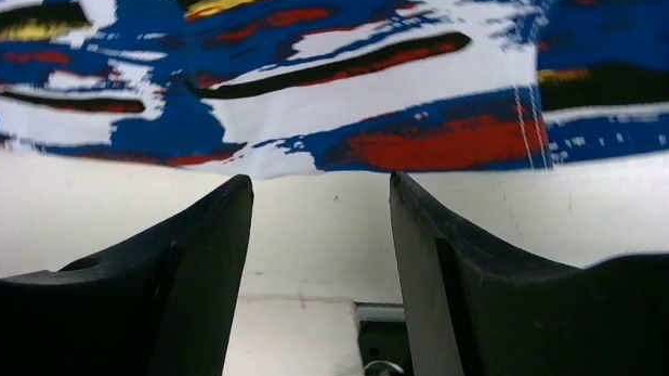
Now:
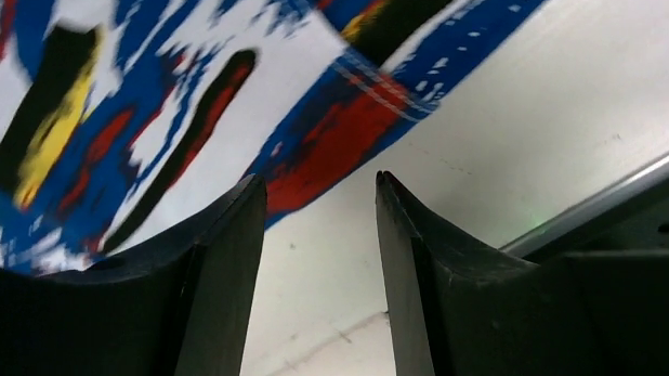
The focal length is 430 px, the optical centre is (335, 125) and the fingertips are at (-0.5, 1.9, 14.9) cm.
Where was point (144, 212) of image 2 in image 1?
[263, 89]
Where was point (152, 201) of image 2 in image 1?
[277, 84]
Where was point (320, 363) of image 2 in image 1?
[256, 310]
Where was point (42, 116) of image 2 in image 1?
out of view
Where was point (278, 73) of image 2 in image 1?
[472, 66]
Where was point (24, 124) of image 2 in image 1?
out of view
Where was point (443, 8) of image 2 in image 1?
[614, 105]
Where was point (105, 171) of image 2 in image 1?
[268, 37]
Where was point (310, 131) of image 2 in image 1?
[455, 121]
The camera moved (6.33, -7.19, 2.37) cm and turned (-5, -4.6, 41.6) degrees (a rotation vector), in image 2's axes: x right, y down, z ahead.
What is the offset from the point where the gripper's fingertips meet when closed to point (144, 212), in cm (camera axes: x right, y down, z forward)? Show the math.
Match in image 1: (263, 89)
Lens distortion: small
With the camera's turn undone = (263, 89) rotated by (5, 4.6, -41.6) degrees = (276, 100)
Shift in x = 276 - 144 = 132 px
Pixels from centre = 276 - 335 = -59 px
Depth = (focal length * move right - pixels from centre * move ahead) / shift = (430 * 6.33 - (-59) * 2.37) / 132 = (2721.9 - (-139.83)) / 132 = 2861.73 / 132 = 21.7 cm
Right of the camera = (x - centre x) * depth / focal length = (144 - 335) * 21.7 / 430 = -9.6 cm
Down from the camera = (y - centre y) * depth / focal length = (212 - 125) * 21.7 / 430 = 4.4 cm
From the fingertips = (right, down, depth) - fingertips = (-9.6, 4.4, 21.7) - (-0.5, 1.9, 14.9) = (-9.1, 2.5, 6.8) cm
Would the fingertips close on that exact spot? no
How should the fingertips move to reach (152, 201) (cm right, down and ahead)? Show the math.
Match in image 1: (277, 84)
Lens distortion: small
With the camera's turn undone = (277, 84) rotated by (5, 4.6, -41.6) degrees = (283, 87)
Shift in x = 283 - 152 = 131 px
Pixels from centre = 283 - 335 = -52 px
Depth = (focal length * move right - pixels from centre * move ahead) / shift = (430 * 6.33 - (-52) * 2.37) / 131 = (2721.9 - (-123.24)) / 131 = 2845.14 / 131 = 21.7 cm
Right of the camera = (x - centre x) * depth / focal length = (152 - 335) * 21.7 / 430 = -9.2 cm
Down from the camera = (y - centre y) * depth / focal length = (201 - 125) * 21.7 / 430 = 3.8 cm
From the fingertips = (right, down, depth) - fingertips = (-9.2, 3.8, 21.7) - (-0.5, 1.9, 14.9) = (-8.7, 1.9, 6.8) cm
Would the fingertips close on that exact spot? no
